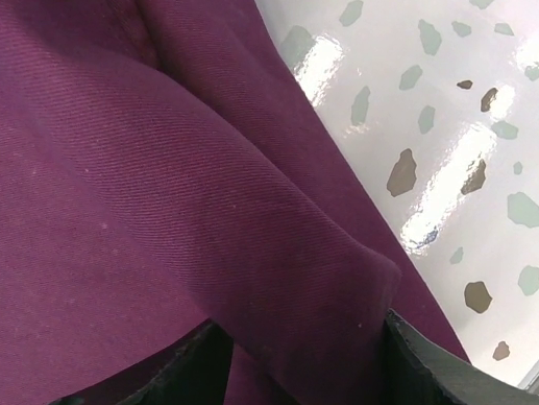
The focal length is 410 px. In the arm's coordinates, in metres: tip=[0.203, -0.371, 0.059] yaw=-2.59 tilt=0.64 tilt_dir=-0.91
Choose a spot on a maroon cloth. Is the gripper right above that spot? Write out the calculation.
Maroon cloth: pixel (172, 191)
Where the gripper would land: (306, 314)
Error right in the image: about -0.026 m
Error up in the image: about 0.048 m
Image right, in the arm's axes = (cos(yaw), sin(yaw)) = (cos(-2.59), sin(-2.59)) = (-0.852, -0.524)
Image up, in the arm's axes = (-sin(yaw), cos(yaw)) = (0.524, -0.852)
Move = error right * image right + error up * image up = -0.026 * (-0.852, -0.524) + 0.048 * (0.524, -0.852) = (0.047, -0.027) m
New position = tip + move = (0.203, -0.371) + (0.047, -0.027) = (0.250, -0.398) m
Length of the move = sqrt(0.047^2 + (-0.027)^2) = 0.054 m
Lined up (within 0.02 m)? 0.054 >= 0.02, so no
